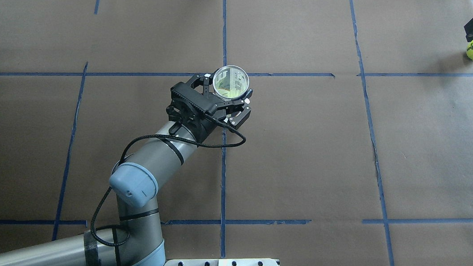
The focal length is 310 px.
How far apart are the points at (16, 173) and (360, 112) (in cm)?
91.5
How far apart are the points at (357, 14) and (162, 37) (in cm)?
60.8
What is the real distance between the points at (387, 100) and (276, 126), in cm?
32.2
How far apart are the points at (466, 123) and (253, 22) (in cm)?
66.5
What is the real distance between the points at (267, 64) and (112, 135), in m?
0.472
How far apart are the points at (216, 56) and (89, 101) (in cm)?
37.6
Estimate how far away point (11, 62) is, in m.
0.900
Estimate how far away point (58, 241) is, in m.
0.548
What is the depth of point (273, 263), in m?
0.712
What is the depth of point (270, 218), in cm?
76.1
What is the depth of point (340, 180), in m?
0.794
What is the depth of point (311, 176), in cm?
79.5
